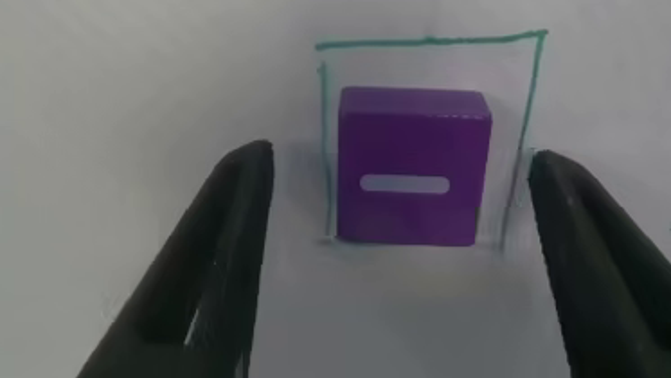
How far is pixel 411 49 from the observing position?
12.0 centimetres

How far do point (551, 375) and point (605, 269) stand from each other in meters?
0.082

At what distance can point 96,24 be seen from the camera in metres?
0.121

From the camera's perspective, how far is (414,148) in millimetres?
115

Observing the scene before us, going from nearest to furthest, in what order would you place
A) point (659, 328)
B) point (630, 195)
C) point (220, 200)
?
1. point (659, 328)
2. point (220, 200)
3. point (630, 195)

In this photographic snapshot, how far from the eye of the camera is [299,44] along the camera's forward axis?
12.1 centimetres

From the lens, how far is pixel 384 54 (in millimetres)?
121

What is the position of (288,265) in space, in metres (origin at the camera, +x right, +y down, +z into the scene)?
(-0.012, 0.019, 0.147)

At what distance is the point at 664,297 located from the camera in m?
0.086

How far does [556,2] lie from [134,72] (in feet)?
0.289

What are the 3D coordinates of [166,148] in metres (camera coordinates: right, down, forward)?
(-0.038, -0.009, 0.134)

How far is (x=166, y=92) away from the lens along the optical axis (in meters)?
0.127

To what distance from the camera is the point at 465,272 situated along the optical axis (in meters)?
0.145

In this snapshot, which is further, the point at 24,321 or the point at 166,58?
the point at 24,321

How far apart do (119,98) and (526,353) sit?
0.121 m

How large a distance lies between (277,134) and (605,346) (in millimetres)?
78

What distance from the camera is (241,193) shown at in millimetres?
110

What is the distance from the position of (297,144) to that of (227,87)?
0.064 ft

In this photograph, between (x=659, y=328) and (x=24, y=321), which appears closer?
(x=659, y=328)

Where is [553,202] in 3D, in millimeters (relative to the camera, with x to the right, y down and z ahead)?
(42, 3, 111)

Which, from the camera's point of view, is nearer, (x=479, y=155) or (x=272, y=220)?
(x=479, y=155)

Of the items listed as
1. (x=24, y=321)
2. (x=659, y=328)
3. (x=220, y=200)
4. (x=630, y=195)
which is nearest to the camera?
(x=659, y=328)

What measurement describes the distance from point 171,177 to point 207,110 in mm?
19
